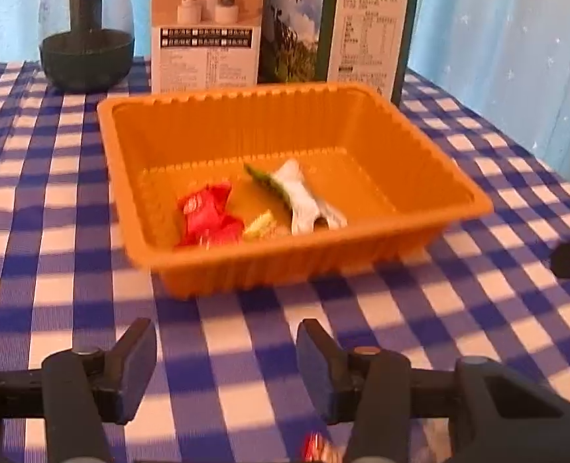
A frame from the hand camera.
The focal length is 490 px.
Euclidean distance the green carton at (348,18) to pixel (565,211) (mm) = 326
estimated 3D distance, the white box at (207,15) to the red snack packet at (206,214) (mm) = 300
farther one between the red snack packet at (206,214) and pixel (360,112) = pixel (360,112)
3D dist pixel (360,112) to the red wrapper at (322,449) (mm) = 351
estimated depth of the red wrapper at (322,449) (mm) = 244
greater camera distance (the orange tray at (441,171), the green carton at (348,18)) = green carton
